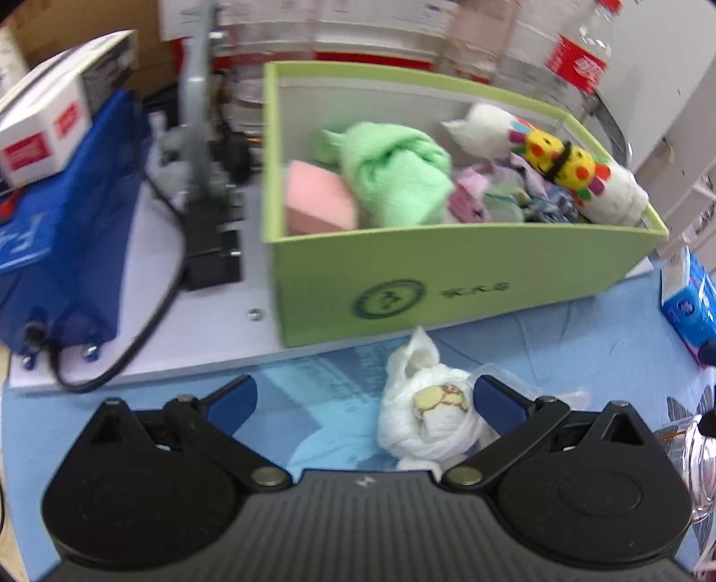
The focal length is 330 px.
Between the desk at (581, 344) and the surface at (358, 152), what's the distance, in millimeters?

225 mm

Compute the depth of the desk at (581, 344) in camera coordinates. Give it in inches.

9.1 in

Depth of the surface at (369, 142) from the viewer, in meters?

0.177 m

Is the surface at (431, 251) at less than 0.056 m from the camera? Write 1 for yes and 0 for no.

0

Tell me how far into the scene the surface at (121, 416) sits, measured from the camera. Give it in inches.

2.7 in

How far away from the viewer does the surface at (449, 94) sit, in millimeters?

217 mm

